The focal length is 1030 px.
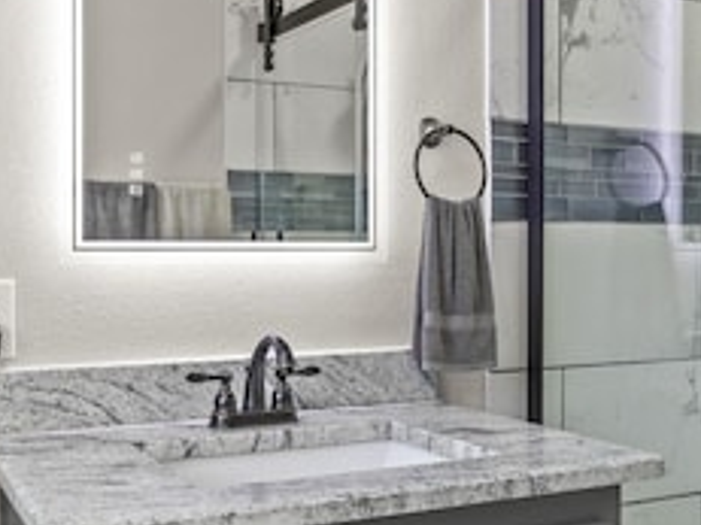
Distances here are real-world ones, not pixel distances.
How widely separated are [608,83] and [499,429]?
73cm

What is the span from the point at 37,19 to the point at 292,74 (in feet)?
1.56

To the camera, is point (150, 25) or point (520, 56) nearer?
point (150, 25)

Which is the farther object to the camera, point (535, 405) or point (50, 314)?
point (535, 405)

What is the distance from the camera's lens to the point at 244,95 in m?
1.88

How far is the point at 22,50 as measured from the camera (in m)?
1.68

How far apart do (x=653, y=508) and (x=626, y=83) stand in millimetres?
818

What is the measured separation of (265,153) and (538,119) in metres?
0.62

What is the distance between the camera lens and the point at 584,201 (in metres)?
2.10

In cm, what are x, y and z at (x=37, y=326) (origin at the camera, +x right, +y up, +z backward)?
(-52, -11, -169)

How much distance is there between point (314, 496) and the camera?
4.28ft

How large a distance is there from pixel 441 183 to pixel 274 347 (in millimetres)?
505

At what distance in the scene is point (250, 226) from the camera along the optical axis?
188cm

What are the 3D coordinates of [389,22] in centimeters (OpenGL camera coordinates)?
(7, 47, -201)

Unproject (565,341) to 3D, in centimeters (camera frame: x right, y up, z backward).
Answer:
(44, -16, -213)

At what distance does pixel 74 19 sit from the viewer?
1.71 metres

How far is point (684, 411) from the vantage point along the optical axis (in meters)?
1.95

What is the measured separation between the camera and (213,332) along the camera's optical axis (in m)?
1.84

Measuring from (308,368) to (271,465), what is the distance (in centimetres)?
24

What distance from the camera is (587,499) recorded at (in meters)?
1.53

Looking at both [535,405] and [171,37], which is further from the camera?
[535,405]
